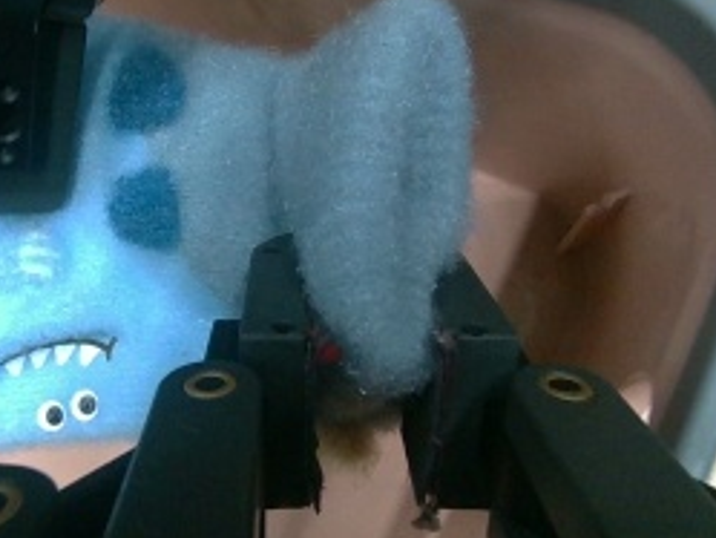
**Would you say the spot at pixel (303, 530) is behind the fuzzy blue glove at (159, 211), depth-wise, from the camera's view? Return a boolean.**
True

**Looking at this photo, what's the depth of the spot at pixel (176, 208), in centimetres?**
9.3

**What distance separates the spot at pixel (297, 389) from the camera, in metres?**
0.075

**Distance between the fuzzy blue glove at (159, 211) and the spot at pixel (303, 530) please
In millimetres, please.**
109

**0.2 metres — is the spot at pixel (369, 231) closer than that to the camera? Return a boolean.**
True

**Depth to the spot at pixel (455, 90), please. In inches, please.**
3.4

